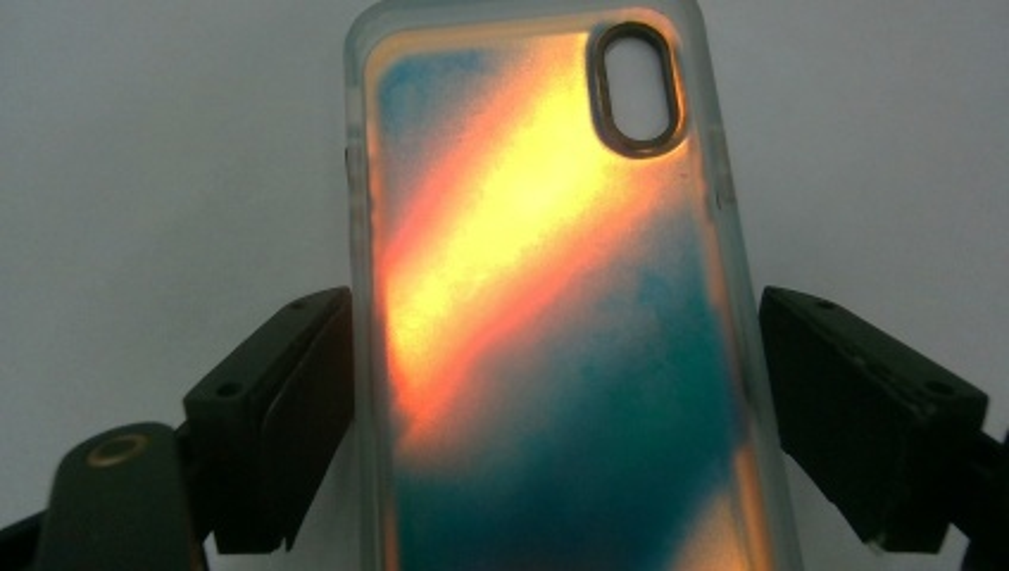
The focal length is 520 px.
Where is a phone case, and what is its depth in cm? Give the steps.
Location: (560, 310)
Edge pixels: (355, 293), (748, 280)
Apparent span = sqrt((748 - 355)^2 + (293 - 280)^2) = 393 px
True span: about 6.9 cm
Depth = focal length * true span / apparent span = 520 * 6.9 / 393 = 9.1 cm
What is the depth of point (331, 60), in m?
0.117
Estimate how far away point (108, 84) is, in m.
0.116
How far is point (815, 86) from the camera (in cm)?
11.5
